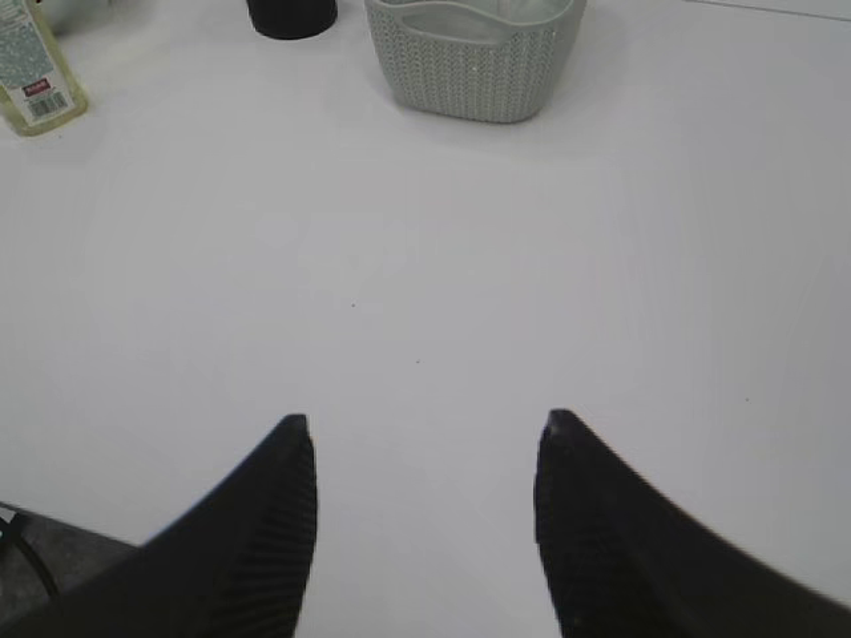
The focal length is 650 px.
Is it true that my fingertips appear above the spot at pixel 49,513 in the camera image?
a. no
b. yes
b.
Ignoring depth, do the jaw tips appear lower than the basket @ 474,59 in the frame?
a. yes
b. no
a.
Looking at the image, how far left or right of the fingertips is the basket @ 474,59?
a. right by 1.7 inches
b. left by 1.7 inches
a.
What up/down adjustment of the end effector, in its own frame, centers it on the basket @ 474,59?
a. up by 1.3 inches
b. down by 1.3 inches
a.
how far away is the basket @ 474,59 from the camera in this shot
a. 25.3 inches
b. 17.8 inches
b.
